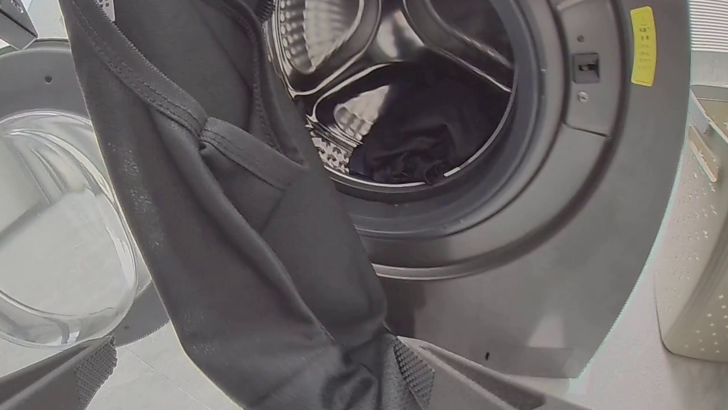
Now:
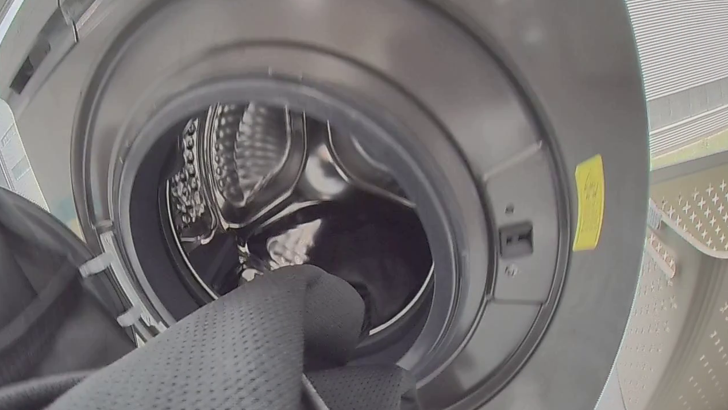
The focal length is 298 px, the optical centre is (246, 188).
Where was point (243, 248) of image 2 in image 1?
[310, 116]
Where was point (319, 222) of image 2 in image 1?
[387, 87]
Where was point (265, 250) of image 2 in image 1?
[331, 117]
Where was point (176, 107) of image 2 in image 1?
out of view
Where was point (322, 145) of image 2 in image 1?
[395, 8]
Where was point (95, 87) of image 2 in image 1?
out of view
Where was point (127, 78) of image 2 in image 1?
out of view
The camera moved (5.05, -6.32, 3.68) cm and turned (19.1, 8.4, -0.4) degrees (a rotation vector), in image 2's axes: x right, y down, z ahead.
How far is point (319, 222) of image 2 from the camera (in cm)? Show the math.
In image 1: (387, 87)
Lens distortion: too large to triangulate
Depth by eye ≈ 51.1 cm
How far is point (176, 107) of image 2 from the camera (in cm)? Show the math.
In image 1: out of view, so can't triangulate
Depth by eye ≈ 21.6 cm
